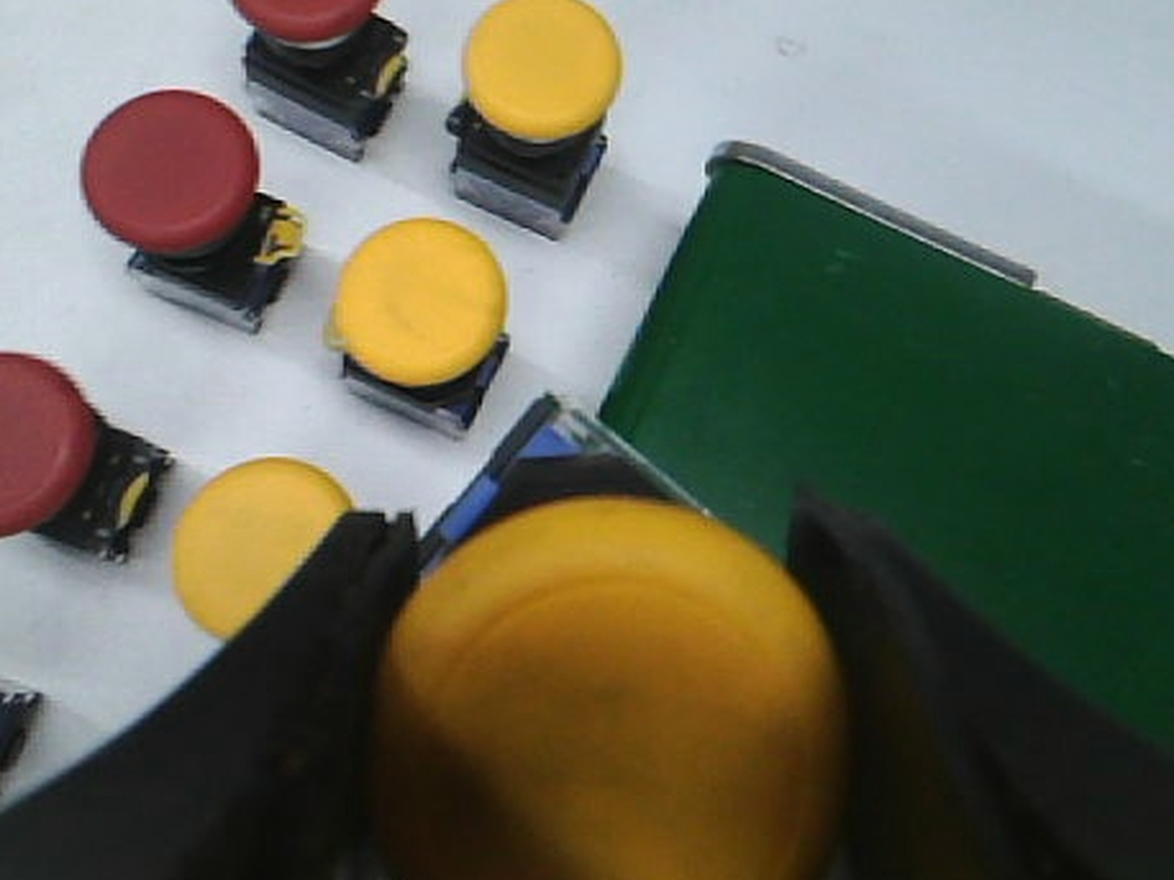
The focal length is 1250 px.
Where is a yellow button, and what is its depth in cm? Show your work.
Location: (262, 516)
Opposite edges: (182, 598), (312, 468)
Span in the image = √((312 - 182)² + (598 - 468)²) = 184 px
True span ≈ 3.6 cm
Distance = focal length × true span / span in the image = 1250 × 3.6 / 184 = 24.5 cm
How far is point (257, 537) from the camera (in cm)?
25.9
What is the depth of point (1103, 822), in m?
0.070
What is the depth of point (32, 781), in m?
0.310
